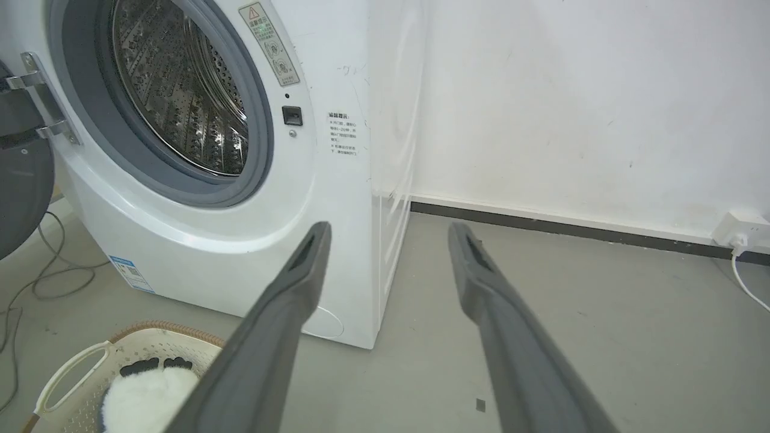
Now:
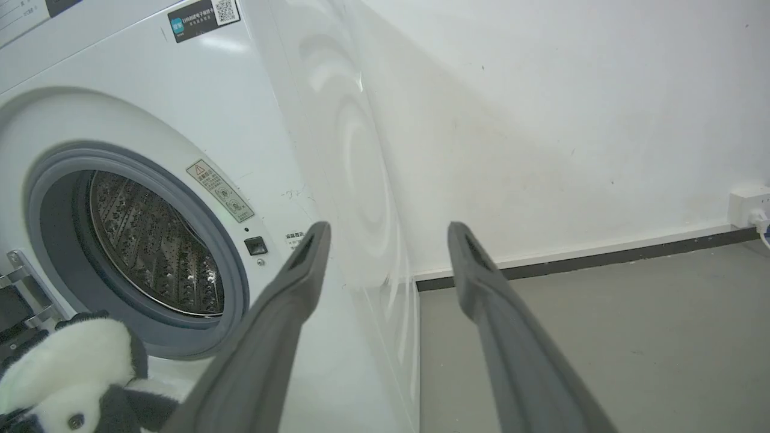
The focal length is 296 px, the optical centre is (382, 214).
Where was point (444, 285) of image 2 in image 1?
[431, 212]
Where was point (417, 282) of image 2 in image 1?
[412, 202]
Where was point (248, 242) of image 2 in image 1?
[285, 109]
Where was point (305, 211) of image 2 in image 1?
[356, 93]
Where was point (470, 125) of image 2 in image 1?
[522, 60]
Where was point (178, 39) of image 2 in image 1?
out of view
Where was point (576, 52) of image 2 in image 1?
[661, 17]
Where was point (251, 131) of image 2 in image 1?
out of view
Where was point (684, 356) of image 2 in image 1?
[619, 329]
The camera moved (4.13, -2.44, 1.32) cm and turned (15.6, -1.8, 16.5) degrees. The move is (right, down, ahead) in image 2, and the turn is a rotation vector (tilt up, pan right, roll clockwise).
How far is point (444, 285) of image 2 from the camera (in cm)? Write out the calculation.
In image 1: (431, 212)
Lens distortion: small
Corrected for the turn = (431, 212) rotated by (-15.6, 1.8, -16.5) degrees = (451, 278)
Disparity in x = 451 − 444 = 7 px, too small to triangulate
Depth by eye ≈ 93.1 cm
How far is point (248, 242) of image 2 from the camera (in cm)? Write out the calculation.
In image 1: (285, 109)
Lens distortion: small
Corrected for the turn = (285, 109) rotated by (-15.6, 1.8, -16.5) degrees = (286, 221)
Disparity in x = 286 − 248 = 38 px
Pixels from centre = 286 − 382 = -96 px
Depth = (focal length × move right − pixels from centre × move ahead) / disparity = (296 × 4.13 − (-96) × 1.32) / 38 = (1222.48 − (-126.72)) / 38 = 1349.2 / 38 = 35.5 cm
